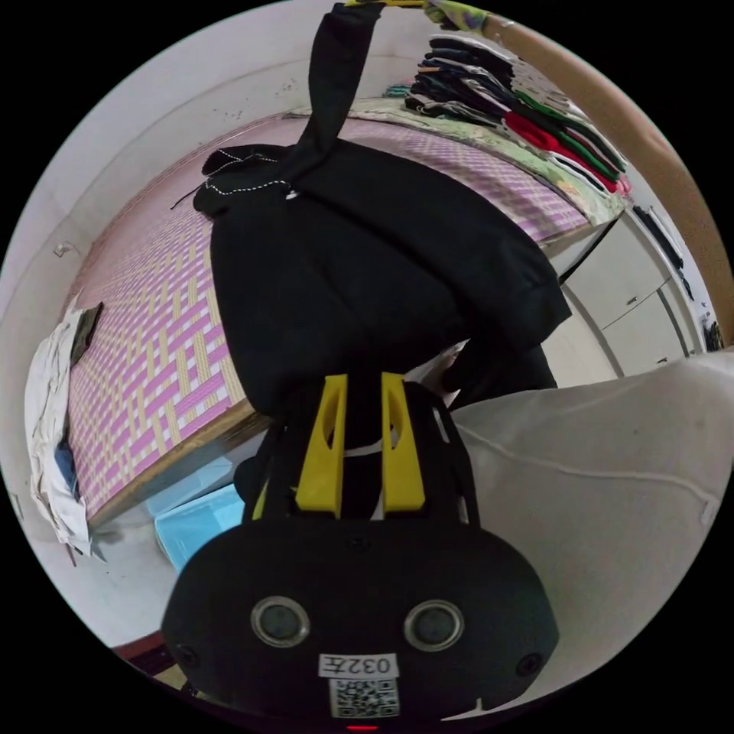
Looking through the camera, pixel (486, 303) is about 15.9 centimeters away.
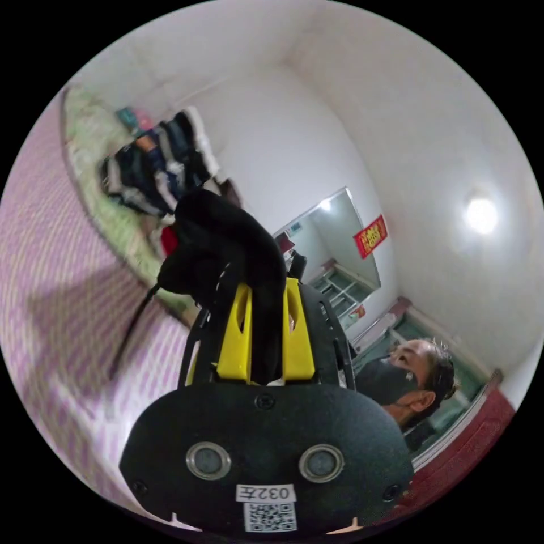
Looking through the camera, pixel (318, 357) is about 6.7 centimeters away.
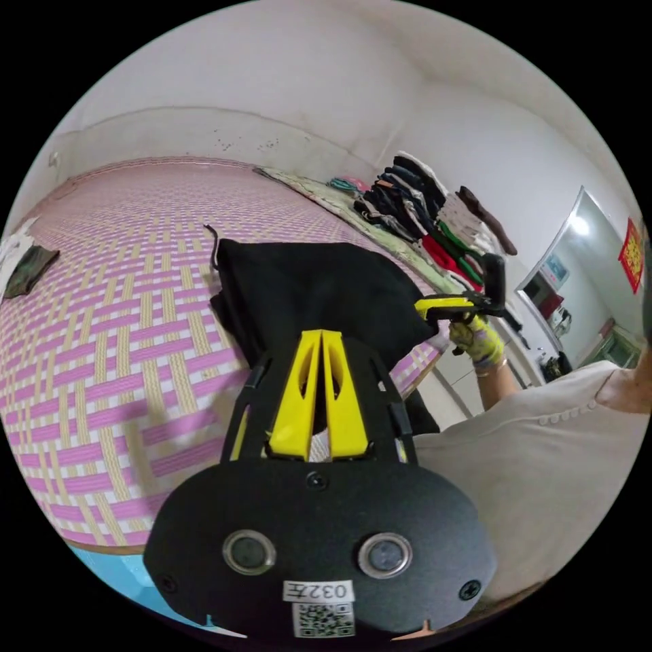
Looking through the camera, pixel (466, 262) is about 59.2 centimeters away.
